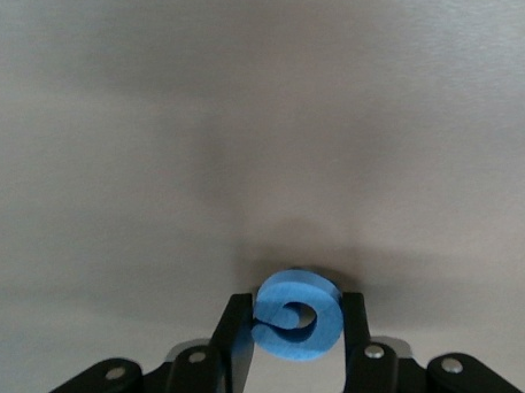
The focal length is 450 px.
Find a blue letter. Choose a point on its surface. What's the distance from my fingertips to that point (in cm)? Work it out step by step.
Where the fingertips would meet: pixel (295, 318), depth ≈ 16.4 cm
Blue letter: pixel (298, 314), depth ≈ 15.1 cm
Ahead = object depth - fingertip depth = 15.1 - 16.4 = -1.3 cm
Right of the fingertips ≈ 0.2 cm
Down from the fingertips ≈ -0.6 cm
Straight-line distance = √(ahead² + right² + down²) = √((-1.3)² + 0.2² + (-0.6)²) = 1.4 cm
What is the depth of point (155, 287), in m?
0.160
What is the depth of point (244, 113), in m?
0.142
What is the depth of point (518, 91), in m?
0.140
